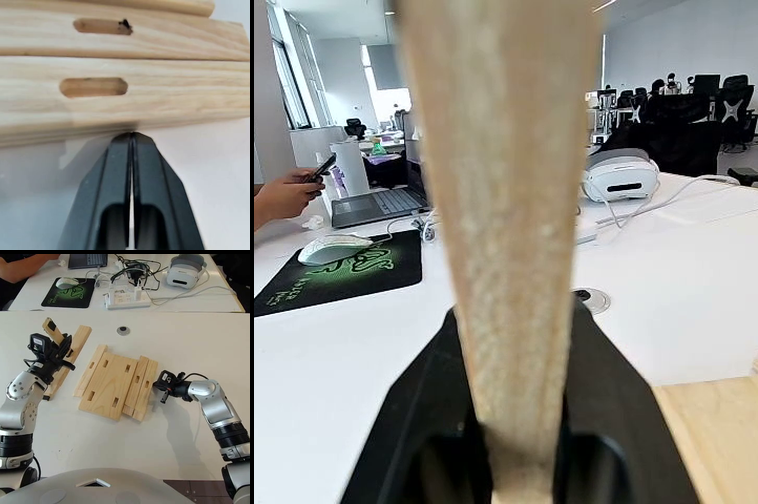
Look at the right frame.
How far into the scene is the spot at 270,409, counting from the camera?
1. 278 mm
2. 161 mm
1
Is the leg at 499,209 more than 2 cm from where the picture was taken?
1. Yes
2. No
1
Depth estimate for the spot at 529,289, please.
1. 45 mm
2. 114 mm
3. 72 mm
1
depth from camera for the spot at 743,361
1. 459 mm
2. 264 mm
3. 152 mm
2
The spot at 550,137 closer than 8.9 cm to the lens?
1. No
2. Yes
2
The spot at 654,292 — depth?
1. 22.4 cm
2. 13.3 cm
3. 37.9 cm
3
